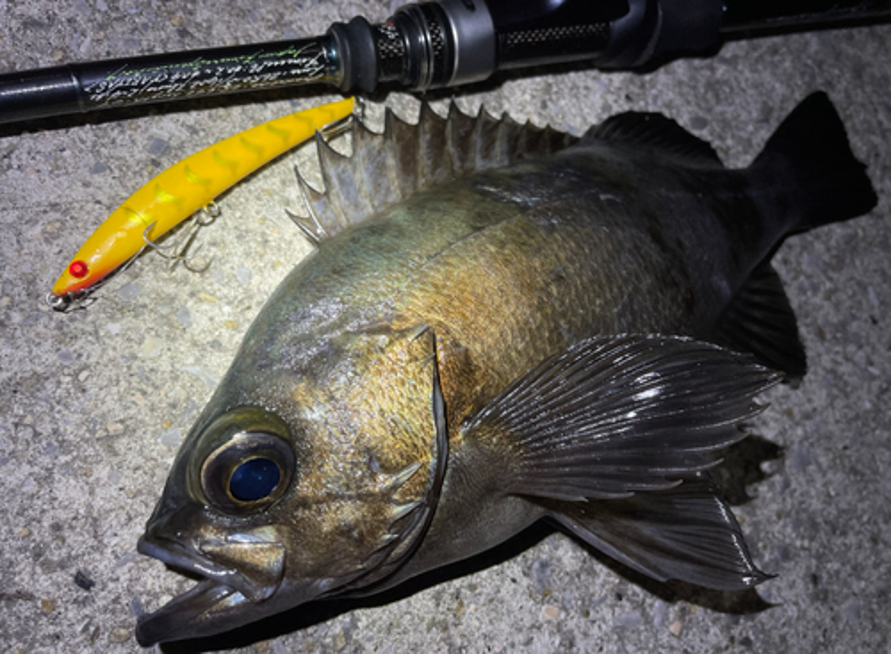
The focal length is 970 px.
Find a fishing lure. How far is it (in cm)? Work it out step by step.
Pixel: (182, 198)
Edge pixels: (47, 294), (350, 98)
Span in the image = √((350 − 47)² + (294 − 98)²) = 361 px
Real span ≈ 10.3 cm
Distance = focal length × real span ÷ span in the image = 970 × 10.3 ÷ 361 = 27.7 cm
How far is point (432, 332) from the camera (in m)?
0.240
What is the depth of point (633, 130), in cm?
33.0
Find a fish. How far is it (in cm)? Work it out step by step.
Pixel: (499, 360)
Edge pixels: (141, 553), (863, 168)
Span in the image = √((863 − 141)² + (553 − 168)²) = 818 px
Real span ≈ 20.9 cm
Distance = focal length × real span ÷ span in the image = 970 × 20.9 ÷ 818 = 24.8 cm
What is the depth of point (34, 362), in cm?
27.0
